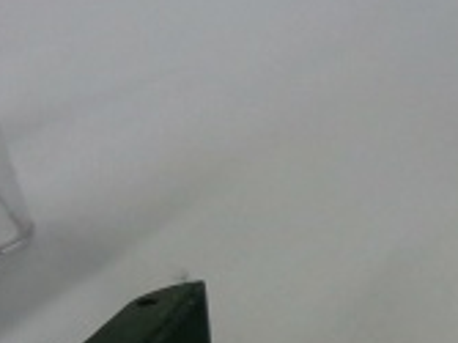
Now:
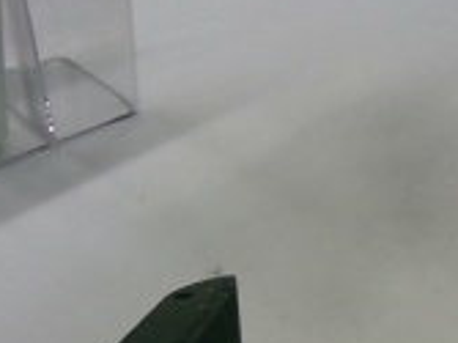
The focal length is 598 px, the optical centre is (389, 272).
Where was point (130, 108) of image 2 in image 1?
[17, 228]
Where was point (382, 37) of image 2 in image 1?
[392, 72]
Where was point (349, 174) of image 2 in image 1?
[324, 338]
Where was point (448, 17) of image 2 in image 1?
out of view
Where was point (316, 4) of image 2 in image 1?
[309, 14]
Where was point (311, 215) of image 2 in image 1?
out of view
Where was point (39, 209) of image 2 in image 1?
out of view
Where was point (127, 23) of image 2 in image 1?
out of view
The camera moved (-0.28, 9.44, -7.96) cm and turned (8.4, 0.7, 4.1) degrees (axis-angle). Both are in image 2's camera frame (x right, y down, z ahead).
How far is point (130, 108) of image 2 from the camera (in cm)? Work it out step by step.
Match in image 1: (17, 228)
Lens distortion: small
With the camera's turn undone = (17, 228) rotated by (-8.4, -0.7, -4.1) degrees = (6, 343)
Disparity in y = 343 − 108 = 235 px
Pixels from centre = 343 − 272 = 71 px
Depth = (focal length × move down − pixels from centre × move ahead) / disparity = (598 × 9.44 − 71 × (-7.96)) / 235 = (5645.12 − (-565.16)) / 235 = 6210.28 / 235 = 26.4 cm
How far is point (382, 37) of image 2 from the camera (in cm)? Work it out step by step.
Match in image 1: (392, 72)
Lens distortion: small
With the camera's turn undone = (392, 72) rotated by (-8.4, -0.7, -4.1) degrees = (374, 166)
Disparity in y = 166 − 37 = 129 px
Pixels from centre = 166 − 272 = -106 px
Depth = (focal length × move down − pixels from centre × move ahead) / disparity = (598 × 9.44 − (-106) × (-7.96)) / 129 = (5645.12 − 843.76) / 129 = 4801.36 / 129 = 37.2 cm
